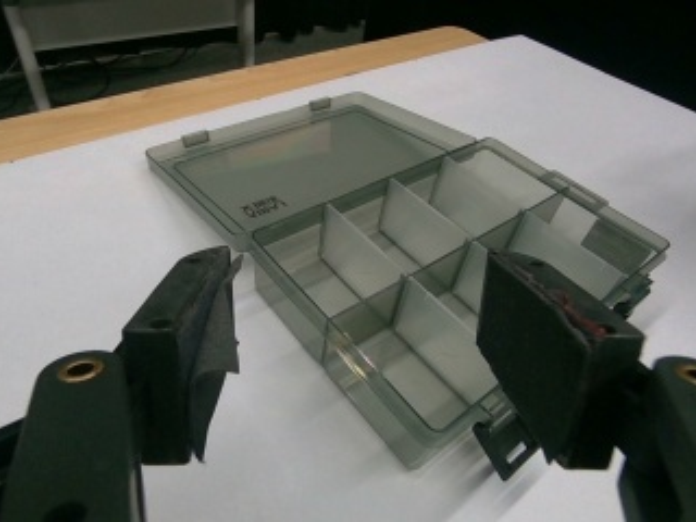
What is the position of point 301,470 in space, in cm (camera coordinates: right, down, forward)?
(-2.0, 8.9, 19.7)

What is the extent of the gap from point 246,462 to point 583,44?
34.18 inches

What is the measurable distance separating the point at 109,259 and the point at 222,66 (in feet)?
6.451

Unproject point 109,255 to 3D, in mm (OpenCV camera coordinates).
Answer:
(-138, -3, 263)

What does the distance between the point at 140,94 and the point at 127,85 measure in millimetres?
1562

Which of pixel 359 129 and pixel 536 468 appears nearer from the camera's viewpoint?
pixel 536 468

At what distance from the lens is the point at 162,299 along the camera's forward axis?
3.02 inches

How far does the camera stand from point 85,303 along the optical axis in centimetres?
23.7

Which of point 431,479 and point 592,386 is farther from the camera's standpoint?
point 431,479

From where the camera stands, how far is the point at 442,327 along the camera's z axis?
22.3 cm

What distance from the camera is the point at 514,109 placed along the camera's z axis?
47.1 centimetres

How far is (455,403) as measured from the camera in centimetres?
23.1

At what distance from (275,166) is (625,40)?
0.692m

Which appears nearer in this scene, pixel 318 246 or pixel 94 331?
pixel 94 331

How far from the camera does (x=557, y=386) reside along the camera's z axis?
0.259ft

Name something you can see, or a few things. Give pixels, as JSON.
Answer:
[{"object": "box", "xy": [416, 270]}]

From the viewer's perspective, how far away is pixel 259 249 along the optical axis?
23.0 centimetres

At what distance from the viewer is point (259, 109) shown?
402 millimetres
